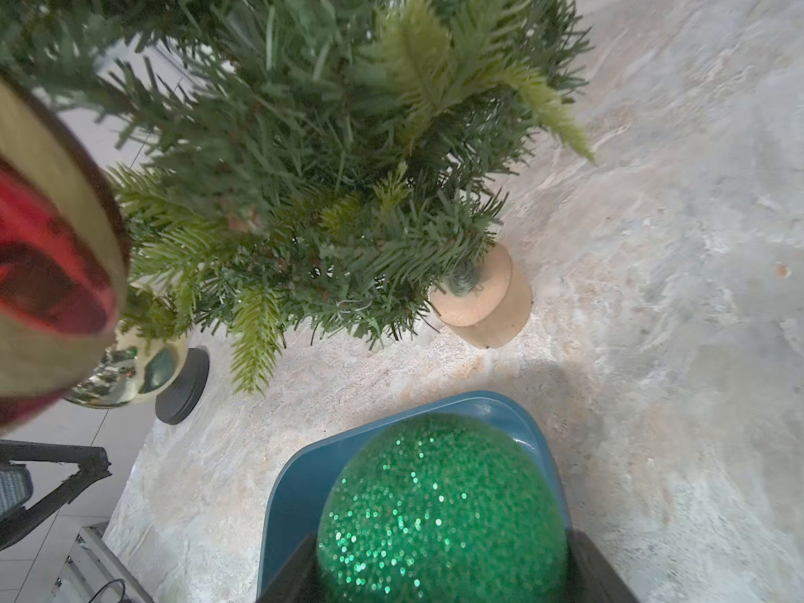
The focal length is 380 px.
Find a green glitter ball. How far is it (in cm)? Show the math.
Position in the image: (442, 531)
Edges: (318, 532), (564, 532)
Size in pixels = 564 - 318 = 246 px
True size ≈ 5.5 cm
Depth = focal length × true size / size in pixels = 380 × 5.5 / 246 = 8.5 cm
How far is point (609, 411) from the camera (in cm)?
27.5
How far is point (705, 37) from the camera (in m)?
0.34
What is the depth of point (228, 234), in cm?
14.9
